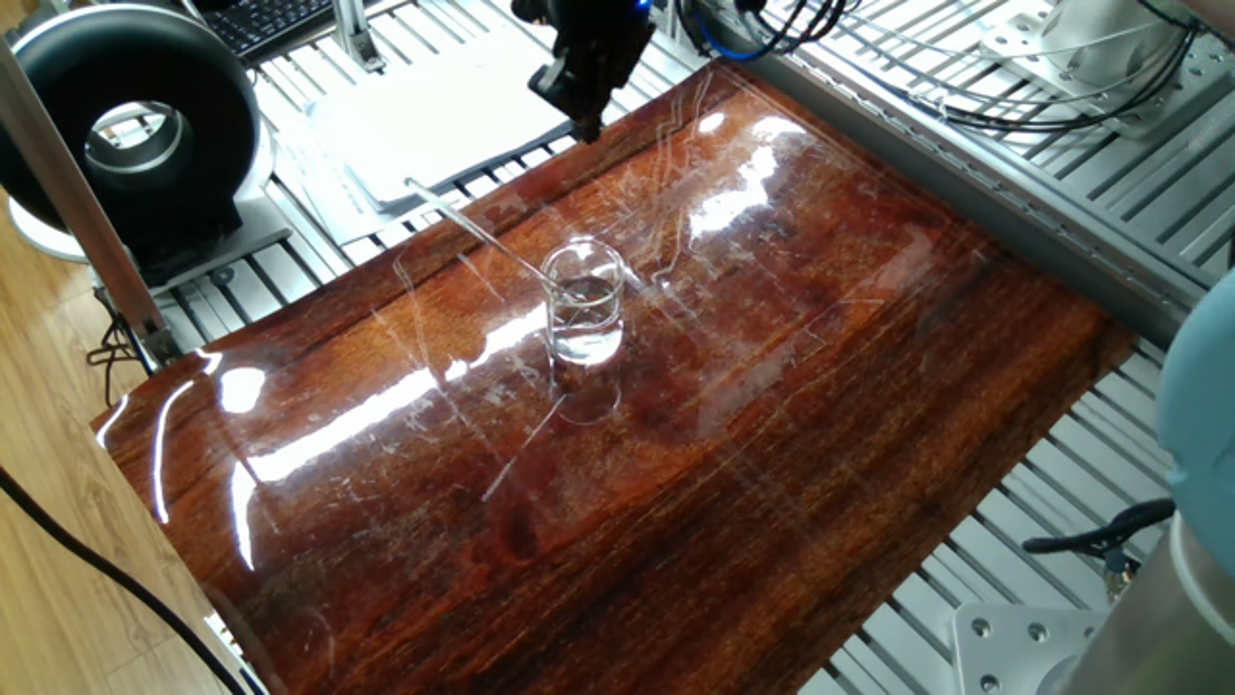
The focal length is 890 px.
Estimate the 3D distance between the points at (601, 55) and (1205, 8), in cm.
40.8
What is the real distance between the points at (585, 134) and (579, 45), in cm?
10.7
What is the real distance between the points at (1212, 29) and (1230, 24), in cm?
1.2
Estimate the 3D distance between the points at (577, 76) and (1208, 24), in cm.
42.6
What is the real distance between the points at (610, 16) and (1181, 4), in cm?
36.2
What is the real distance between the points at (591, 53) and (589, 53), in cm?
0.1
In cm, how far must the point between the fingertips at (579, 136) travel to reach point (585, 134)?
1.9
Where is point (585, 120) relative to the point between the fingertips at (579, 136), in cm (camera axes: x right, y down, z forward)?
0.6, -0.6, -3.0
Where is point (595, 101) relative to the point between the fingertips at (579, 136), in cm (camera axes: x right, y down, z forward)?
1.4, -2.0, -3.8
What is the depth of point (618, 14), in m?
0.626
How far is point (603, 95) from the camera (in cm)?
73.0
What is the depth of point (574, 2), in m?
0.623
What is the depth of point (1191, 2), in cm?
36.2
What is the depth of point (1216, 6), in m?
0.353
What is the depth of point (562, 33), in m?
0.649
